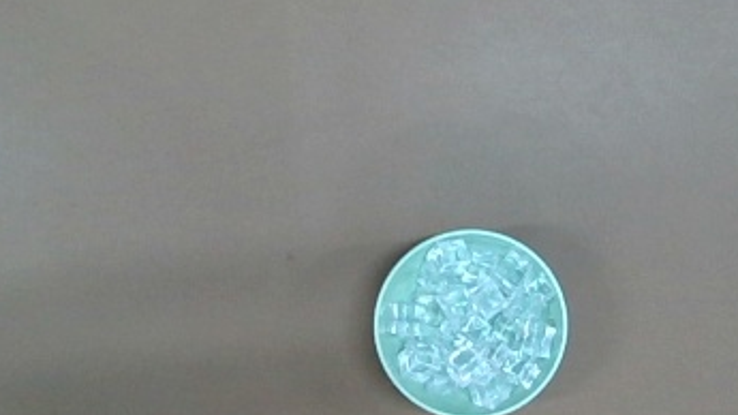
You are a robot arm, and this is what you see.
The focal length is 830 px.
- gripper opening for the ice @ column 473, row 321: 4.5 inches.
